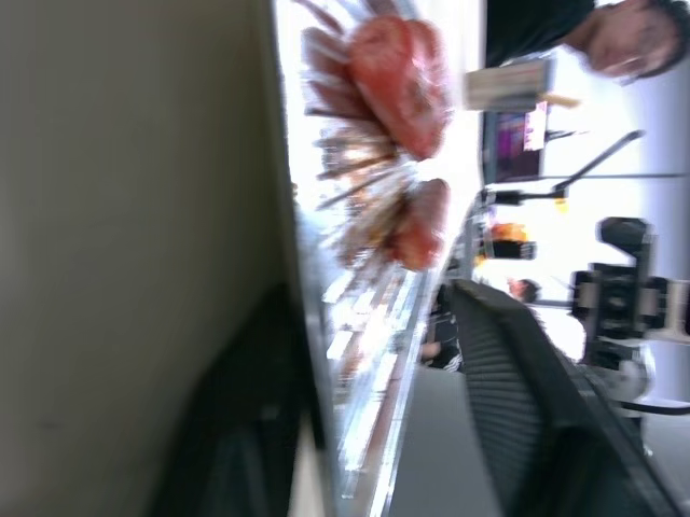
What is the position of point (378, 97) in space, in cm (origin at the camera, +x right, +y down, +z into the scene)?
(0.9, -4.3, 11.1)

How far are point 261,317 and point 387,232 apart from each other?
80mm

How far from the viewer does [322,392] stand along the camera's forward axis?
0.255 feet

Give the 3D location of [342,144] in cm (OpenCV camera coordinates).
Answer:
(-0.1, -2.9, 10.7)

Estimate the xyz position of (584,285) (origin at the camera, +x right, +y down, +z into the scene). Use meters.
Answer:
(0.187, 0.020, 0.328)

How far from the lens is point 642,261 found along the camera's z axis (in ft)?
1.03

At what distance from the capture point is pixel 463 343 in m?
0.11

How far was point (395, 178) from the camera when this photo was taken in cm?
15.2

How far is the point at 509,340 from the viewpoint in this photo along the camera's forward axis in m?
0.07

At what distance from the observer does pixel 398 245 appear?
0.15m

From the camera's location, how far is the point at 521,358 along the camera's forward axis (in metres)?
0.07

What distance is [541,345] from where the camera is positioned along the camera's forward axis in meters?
0.07

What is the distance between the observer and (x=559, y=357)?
6.7 centimetres

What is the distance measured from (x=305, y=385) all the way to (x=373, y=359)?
0.202 ft
